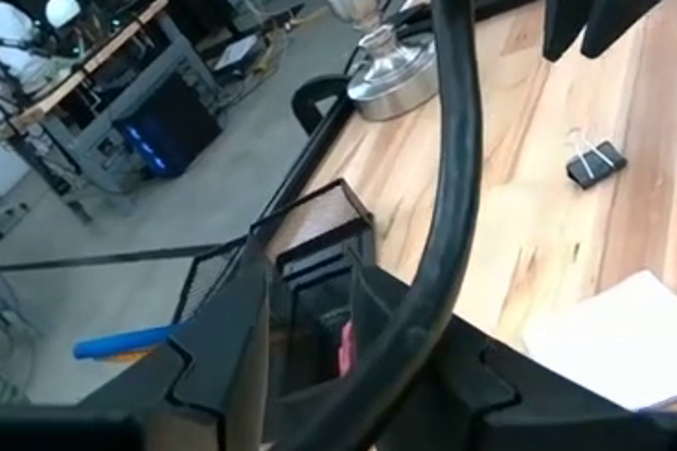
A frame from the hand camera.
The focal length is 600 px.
Q: gripper pushed 21 cm where it points... still short of the small black binder clip?
A: Yes.
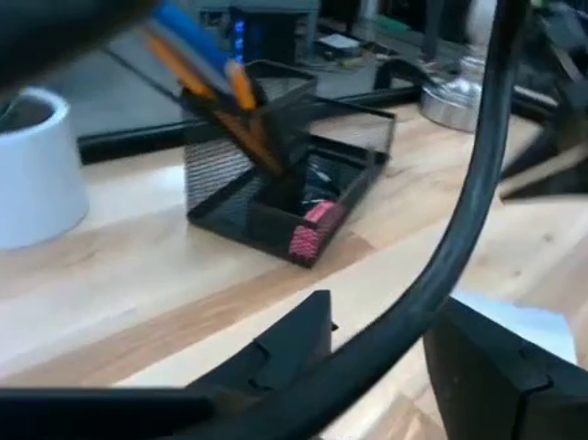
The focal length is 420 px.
Q: gripper pushed 20 cm where it points... still short of the organizer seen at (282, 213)?
A: No.
